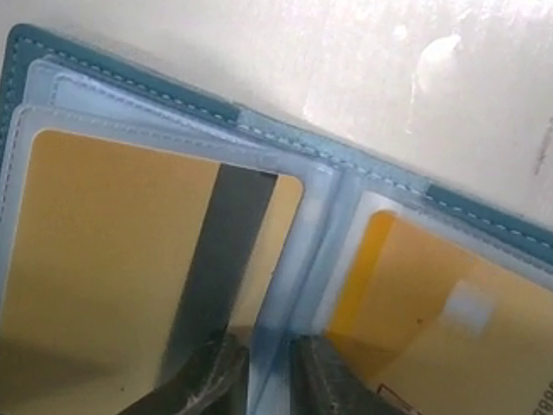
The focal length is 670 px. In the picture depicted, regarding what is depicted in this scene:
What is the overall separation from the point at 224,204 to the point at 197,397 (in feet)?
0.163

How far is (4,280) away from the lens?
13.4cm

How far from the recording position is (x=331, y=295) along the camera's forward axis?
0.475 feet

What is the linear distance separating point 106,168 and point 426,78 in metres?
0.066

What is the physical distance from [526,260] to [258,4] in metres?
0.076

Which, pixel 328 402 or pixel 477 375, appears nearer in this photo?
pixel 328 402

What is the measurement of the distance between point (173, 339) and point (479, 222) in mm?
69

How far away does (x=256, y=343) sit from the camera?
149 mm

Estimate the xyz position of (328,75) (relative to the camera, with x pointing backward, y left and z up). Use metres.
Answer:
(-0.141, -0.011, 0.027)

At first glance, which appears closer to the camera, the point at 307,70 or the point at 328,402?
the point at 328,402

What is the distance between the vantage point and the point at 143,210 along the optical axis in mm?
136

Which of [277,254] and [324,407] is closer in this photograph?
[324,407]

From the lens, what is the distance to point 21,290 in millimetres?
135

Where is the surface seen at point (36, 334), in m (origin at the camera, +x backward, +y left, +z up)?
(-0.136, 0.050, -0.026)

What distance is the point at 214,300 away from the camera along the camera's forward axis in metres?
0.142

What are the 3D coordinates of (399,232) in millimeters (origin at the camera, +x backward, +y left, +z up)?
(-138, -26, -5)

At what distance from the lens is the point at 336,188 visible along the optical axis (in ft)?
0.465

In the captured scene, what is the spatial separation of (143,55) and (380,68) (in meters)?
0.054

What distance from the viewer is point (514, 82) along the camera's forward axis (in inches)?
5.09

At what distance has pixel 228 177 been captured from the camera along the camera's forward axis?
0.138 m

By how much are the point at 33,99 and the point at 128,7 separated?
3.2 centimetres
